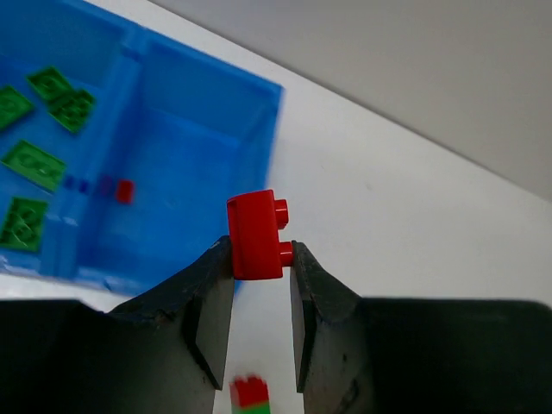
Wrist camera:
| camera depth of the spot at column 197, row 159 | 421 millimetres |
| the spot at column 189, row 197 range from camera | 401 millimetres |
| Distance (the spot at column 197, row 159, the spot at column 465, row 252) | 467 millimetres |
| sensor-to-spot at column 465, row 252 distance | 573 millimetres |
| the spot at column 397, row 185 camera depth | 555 millimetres |
| the spot at column 478, row 305 distance from lens | 33 millimetres |
